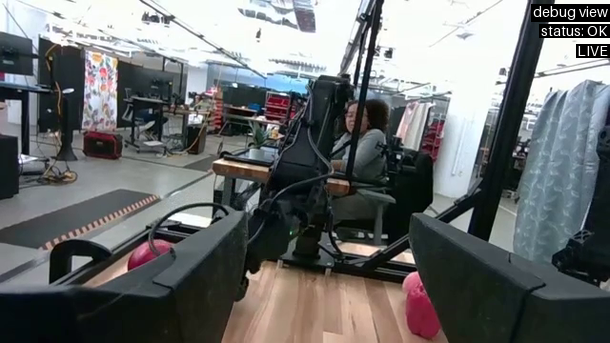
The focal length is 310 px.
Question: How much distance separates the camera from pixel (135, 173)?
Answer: It's 4.06 metres away.

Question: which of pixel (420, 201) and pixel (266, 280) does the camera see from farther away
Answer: That's pixel (420, 201).

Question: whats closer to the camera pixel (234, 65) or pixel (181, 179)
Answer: Pixel (181, 179), I think.

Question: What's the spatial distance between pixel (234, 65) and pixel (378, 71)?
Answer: Close to 2.51 metres.

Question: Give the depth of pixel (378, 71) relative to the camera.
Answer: I'd say 5.23 metres.

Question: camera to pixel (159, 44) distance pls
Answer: Roughly 5.31 metres.

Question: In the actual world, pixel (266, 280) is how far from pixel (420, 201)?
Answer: Around 1.37 metres, point to point.

